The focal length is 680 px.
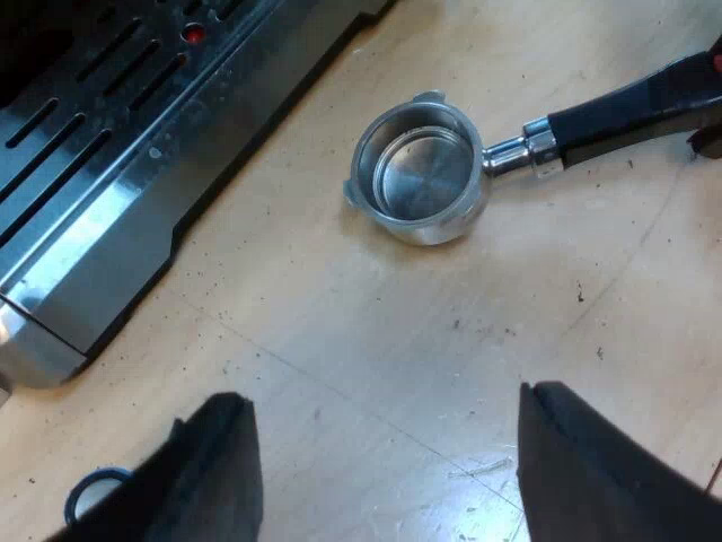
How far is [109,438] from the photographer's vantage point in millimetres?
294

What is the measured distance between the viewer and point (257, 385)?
0.989 feet

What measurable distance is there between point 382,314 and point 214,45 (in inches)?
5.63

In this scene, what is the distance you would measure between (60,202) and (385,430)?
16.3 cm

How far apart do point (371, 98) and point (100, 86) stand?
0.442ft

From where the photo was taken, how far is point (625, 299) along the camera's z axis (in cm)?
31.2

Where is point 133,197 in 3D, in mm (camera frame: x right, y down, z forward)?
(-97, -37, 283)

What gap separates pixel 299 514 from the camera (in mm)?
278

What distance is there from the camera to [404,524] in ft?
0.90

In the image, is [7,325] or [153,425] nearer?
[7,325]

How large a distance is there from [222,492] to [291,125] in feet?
0.94

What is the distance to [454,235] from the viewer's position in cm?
31.0

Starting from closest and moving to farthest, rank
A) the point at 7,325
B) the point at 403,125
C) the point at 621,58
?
the point at 7,325, the point at 403,125, the point at 621,58

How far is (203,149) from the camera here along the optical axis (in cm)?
30.3

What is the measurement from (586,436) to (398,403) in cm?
20.5

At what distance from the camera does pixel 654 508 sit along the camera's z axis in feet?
0.25

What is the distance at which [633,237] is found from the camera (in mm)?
325

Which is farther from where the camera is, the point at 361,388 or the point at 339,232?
the point at 339,232

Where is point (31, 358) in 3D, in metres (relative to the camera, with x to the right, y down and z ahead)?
(-0.133, 0.028, 0.272)

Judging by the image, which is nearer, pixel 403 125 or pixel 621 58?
pixel 403 125

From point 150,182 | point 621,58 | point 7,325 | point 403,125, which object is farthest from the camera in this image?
point 621,58

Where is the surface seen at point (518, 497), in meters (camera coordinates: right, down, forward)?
(0.060, 0.085, 0.278)

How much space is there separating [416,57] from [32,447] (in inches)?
10.63
